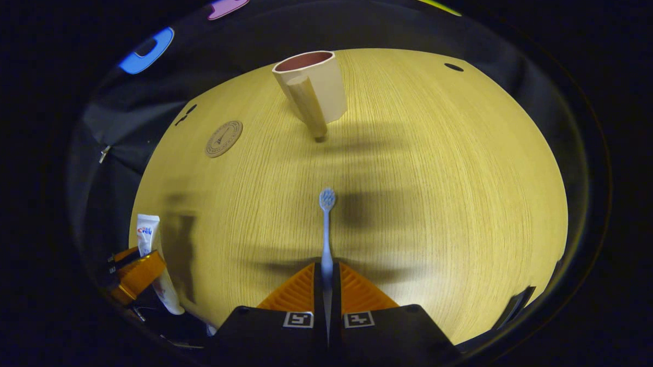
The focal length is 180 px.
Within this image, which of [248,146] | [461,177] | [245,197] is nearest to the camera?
[461,177]

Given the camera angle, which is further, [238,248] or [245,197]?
[245,197]

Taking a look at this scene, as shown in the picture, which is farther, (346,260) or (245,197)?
(245,197)

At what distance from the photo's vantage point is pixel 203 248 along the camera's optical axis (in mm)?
186

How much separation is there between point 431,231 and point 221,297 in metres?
0.264

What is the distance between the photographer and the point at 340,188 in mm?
180

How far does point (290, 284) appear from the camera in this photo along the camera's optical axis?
9.8 centimetres

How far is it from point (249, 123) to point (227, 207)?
0.172 m

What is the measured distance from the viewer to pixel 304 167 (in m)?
0.201

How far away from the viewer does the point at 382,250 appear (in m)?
0.143

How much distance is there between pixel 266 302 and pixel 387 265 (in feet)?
0.359

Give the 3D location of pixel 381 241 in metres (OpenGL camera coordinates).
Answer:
(0.051, -0.060, -0.147)

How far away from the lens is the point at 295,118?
0.248 m

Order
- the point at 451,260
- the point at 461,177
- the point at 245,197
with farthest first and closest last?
the point at 245,197 > the point at 461,177 > the point at 451,260

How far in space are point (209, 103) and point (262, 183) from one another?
1.476ft

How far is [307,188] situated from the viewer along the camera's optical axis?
0.189 meters

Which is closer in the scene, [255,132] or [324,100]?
[324,100]

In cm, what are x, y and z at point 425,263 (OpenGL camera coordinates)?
(9.3, -8.3, -12.7)

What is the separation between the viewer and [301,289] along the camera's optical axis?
3.58 inches

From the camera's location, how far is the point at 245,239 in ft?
0.583

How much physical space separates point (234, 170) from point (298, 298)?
0.213 meters

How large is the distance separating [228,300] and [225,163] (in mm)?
226

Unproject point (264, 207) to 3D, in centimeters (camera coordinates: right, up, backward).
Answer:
(-7.1, -3.1, -19.1)
